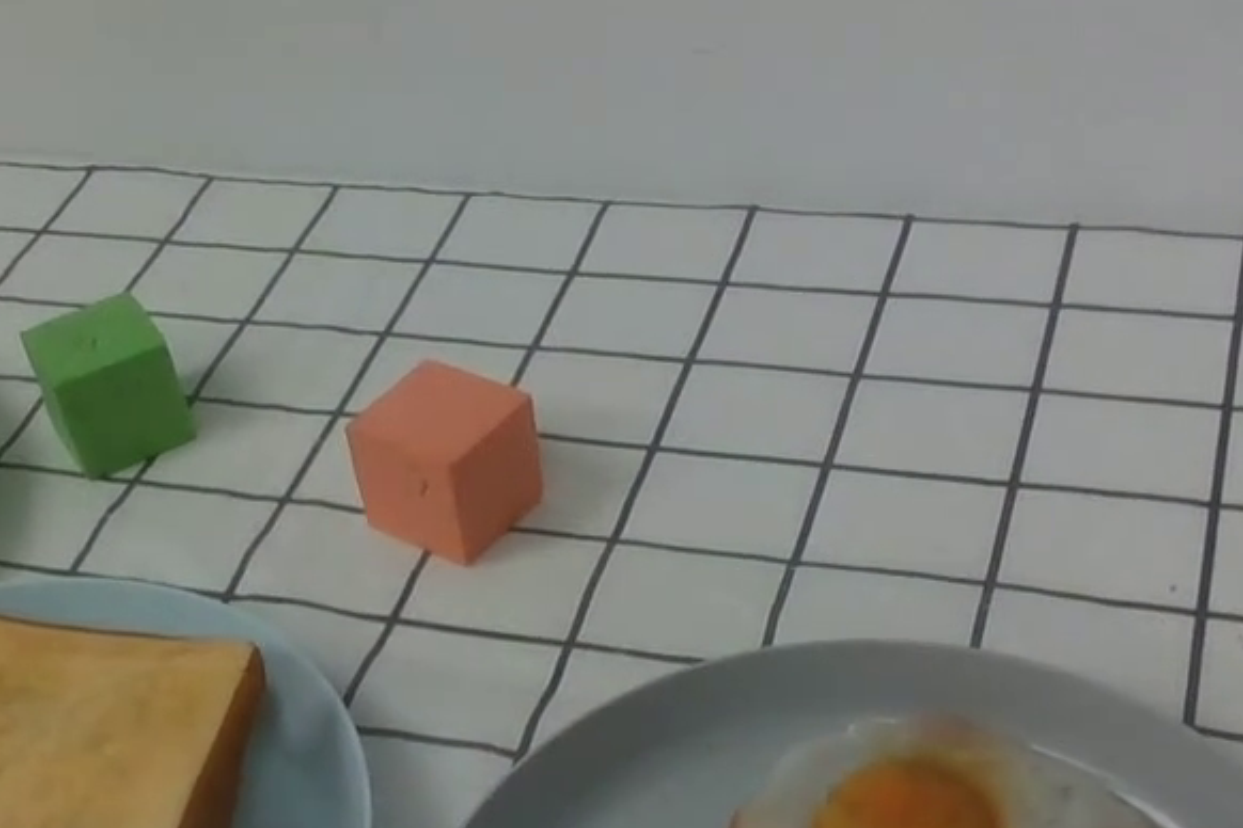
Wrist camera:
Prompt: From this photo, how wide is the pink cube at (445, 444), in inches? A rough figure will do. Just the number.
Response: 2

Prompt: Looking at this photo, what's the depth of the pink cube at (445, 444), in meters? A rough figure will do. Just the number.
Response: 0.50

